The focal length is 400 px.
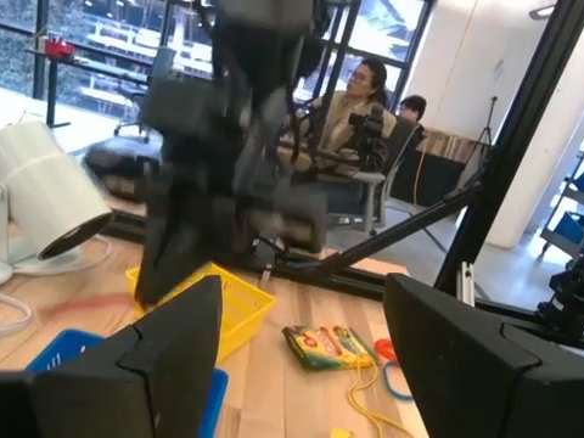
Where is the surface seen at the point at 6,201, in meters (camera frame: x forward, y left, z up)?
(0.449, 0.340, 0.021)

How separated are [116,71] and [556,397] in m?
4.613

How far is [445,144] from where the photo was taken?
419.9cm

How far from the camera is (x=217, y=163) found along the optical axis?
257mm

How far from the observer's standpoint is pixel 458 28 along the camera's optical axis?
3825 millimetres

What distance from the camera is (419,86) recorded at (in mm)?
4010

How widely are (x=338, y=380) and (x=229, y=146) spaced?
0.335 metres

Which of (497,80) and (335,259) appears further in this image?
(497,80)

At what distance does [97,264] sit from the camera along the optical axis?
55.3 cm

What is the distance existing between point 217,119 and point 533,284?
376.0 cm

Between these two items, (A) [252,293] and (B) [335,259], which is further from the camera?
(B) [335,259]

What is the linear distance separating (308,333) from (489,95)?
13.705 feet

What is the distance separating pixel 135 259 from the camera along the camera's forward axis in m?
0.593

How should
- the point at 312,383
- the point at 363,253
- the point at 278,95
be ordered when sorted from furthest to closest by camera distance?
1. the point at 363,253
2. the point at 312,383
3. the point at 278,95

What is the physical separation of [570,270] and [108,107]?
14.439 feet

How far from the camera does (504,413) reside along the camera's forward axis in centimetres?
6.2

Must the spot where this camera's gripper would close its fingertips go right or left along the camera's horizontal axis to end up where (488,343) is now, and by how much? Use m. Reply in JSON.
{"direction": "right", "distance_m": 0.029}

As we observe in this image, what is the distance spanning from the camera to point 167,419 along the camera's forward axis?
64 millimetres

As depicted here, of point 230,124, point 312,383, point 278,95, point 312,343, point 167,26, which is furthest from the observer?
point 167,26

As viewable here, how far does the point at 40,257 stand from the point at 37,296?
53mm

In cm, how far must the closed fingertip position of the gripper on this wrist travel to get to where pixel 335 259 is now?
57.2

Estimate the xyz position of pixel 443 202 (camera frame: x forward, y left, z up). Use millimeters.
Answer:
(636, -239, 26)

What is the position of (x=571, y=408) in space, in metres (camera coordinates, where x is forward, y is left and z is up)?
(0.051, -0.035, -0.024)

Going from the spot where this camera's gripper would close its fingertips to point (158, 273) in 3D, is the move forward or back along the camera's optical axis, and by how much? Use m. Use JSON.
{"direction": "forward", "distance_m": 0.134}

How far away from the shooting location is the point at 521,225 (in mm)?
3893

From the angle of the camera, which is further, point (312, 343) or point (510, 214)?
point (510, 214)

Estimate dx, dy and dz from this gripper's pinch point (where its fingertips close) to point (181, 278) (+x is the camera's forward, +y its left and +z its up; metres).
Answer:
(0.149, 0.078, -0.019)
